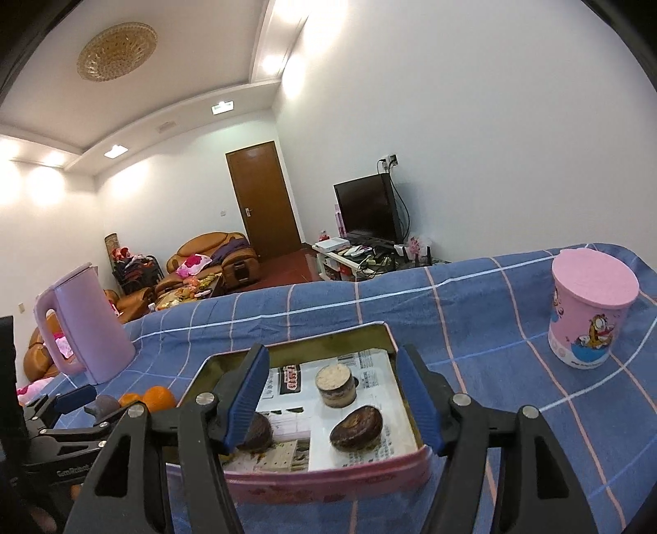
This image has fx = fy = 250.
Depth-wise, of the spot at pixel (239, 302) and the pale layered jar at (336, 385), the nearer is the pale layered jar at (336, 385).
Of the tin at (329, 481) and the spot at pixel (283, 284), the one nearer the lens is the tin at (329, 481).
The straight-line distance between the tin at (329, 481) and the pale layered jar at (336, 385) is nine centimetres.
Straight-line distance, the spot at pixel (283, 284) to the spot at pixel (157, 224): two hundred sixty-four centimetres.
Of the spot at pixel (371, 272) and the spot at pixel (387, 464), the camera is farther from the spot at pixel (371, 272).
